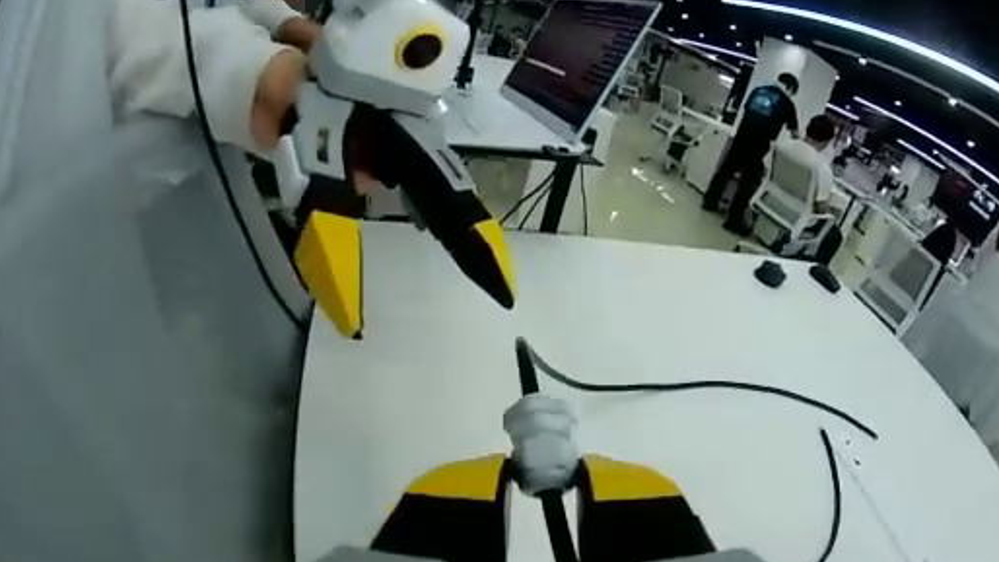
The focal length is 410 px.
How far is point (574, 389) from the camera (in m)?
0.39
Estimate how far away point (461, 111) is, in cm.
61.0
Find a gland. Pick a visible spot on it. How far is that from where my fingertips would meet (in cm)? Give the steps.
Where the fingertips would meet: pixel (563, 463), depth ≈ 12.5 cm
Gland: pixel (541, 434), depth ≈ 11.7 cm
Forward = object depth - fingertip depth = 11.7 - 12.5 = -0.8 cm
Right of the fingertips ≈ -0.7 cm
Down from the fingertips ≈ -1.4 cm
Straight-line distance = sqrt(forward^2 + right^2 + down^2) = sqrt((-0.8)^2 + (-0.7)^2 + (-1.4)^2) = 1.8 cm
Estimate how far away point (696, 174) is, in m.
4.08
